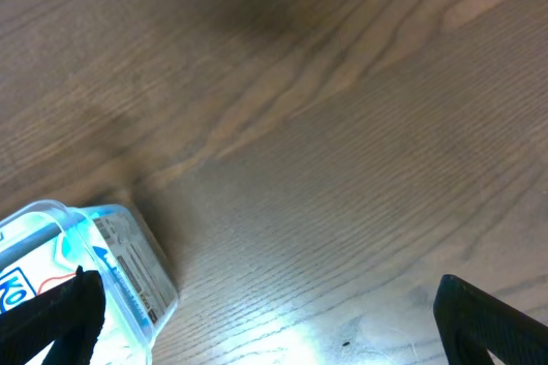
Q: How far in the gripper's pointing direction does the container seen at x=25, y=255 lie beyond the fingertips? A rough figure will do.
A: 154 millimeters or so.
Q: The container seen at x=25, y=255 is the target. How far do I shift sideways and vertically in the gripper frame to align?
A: The gripper should go 206 millimeters to the left and 105 millimeters down.
